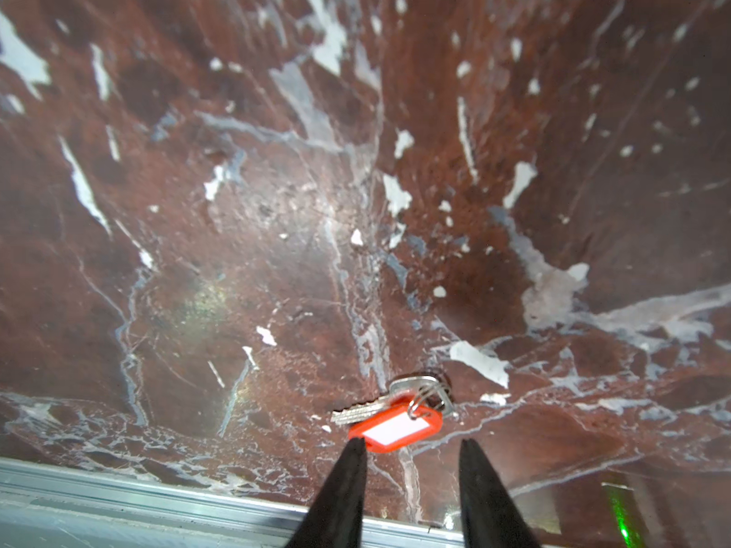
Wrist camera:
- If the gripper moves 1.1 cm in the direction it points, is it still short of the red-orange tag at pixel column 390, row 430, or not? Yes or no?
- yes
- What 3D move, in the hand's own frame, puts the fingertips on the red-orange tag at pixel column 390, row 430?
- 0.6 cm left, then 2.4 cm down, then 2.6 cm forward
